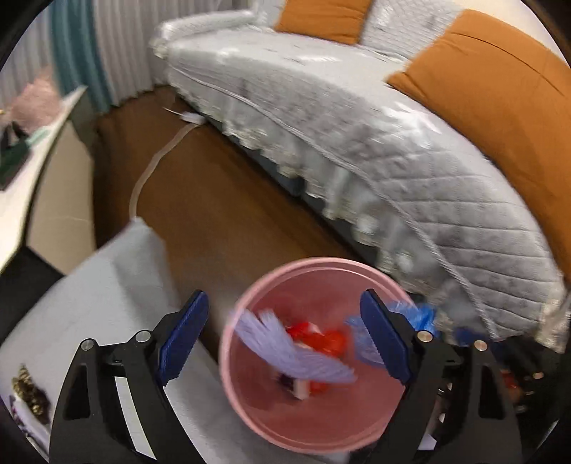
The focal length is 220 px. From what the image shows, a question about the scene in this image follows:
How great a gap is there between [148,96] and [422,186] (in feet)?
6.30

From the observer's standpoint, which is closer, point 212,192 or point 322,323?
point 322,323

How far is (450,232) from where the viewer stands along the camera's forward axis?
260 mm

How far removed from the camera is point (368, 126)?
0.959ft

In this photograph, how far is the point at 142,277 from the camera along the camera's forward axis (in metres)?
0.24

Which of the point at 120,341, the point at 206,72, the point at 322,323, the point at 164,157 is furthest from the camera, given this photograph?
the point at 164,157

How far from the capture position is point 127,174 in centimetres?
73.8

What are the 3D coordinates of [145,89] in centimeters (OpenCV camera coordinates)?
(-121.5, -123.5, 130.5)

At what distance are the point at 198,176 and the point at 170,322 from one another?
0.75 m

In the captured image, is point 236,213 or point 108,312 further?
point 236,213

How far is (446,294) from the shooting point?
31.4cm

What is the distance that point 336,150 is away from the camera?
373mm

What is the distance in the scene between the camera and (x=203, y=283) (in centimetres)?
52.7

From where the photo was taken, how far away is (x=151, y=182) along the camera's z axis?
0.71 meters

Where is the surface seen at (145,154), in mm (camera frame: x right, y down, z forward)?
(-650, -362, 813)

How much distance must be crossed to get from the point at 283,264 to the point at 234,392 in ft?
1.33

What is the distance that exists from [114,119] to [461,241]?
6.291 ft

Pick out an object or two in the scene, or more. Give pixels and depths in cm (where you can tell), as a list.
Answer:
- pink bin [249, 403]: 19.1 cm
- lilac wrapper [299, 353]
